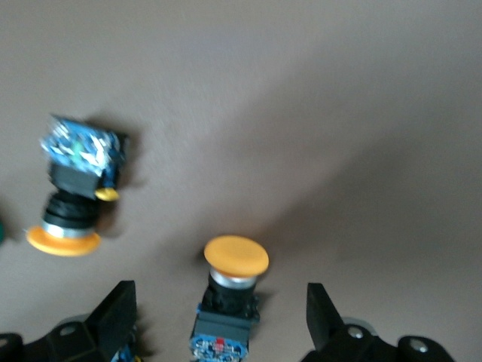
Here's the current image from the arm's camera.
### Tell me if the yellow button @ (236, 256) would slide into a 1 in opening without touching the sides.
no

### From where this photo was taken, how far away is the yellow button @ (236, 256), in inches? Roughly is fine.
Looks like 7 in.

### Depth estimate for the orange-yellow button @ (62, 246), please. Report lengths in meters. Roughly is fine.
The depth is 0.16 m.

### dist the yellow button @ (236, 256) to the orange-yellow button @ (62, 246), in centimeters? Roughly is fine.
Roughly 10 cm.

